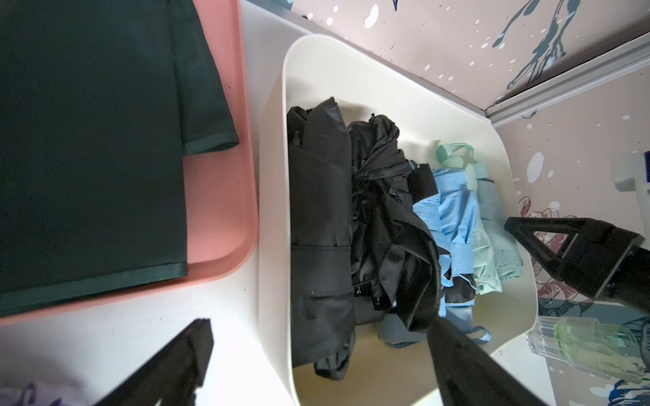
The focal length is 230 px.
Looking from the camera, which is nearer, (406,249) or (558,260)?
(406,249)

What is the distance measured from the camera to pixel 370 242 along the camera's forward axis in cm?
18.3

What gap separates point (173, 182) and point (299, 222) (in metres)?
0.090

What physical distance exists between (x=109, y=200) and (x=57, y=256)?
0.036 metres

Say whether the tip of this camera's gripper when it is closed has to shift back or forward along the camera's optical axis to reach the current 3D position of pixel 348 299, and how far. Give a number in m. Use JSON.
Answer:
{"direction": "forward", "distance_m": 0.063}

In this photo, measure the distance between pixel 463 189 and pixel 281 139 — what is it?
0.227 meters

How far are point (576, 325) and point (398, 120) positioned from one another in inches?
17.88

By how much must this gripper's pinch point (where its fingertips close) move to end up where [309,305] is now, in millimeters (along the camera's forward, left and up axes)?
(50, 7, -14)

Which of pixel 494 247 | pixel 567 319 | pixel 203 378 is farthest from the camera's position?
pixel 567 319

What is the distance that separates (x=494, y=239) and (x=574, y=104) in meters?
0.429

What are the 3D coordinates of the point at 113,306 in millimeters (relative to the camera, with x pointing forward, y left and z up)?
(139, 127, -62)

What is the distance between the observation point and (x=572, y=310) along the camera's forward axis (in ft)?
1.573

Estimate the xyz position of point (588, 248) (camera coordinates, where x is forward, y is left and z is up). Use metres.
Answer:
(0.223, -0.262, -0.046)

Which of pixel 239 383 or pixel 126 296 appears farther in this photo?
pixel 239 383

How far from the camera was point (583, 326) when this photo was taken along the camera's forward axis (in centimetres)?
37.9

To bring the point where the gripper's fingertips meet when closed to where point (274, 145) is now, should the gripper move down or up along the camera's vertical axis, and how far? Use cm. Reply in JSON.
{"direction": "up", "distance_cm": 8.5}

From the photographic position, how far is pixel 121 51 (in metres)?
0.155

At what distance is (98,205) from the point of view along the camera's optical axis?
13.6cm

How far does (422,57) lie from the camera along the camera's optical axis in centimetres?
41.1

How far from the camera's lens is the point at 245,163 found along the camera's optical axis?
192mm

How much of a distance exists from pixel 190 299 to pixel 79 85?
5.78 inches

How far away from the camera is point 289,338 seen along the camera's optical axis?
116 millimetres

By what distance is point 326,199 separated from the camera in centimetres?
15.9

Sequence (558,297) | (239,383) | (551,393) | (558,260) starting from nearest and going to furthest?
(239,383)
(558,260)
(551,393)
(558,297)

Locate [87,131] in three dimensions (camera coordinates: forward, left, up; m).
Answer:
(0.140, 0.144, 0.039)

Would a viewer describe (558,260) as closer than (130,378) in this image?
No

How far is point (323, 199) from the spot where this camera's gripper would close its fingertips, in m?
0.080
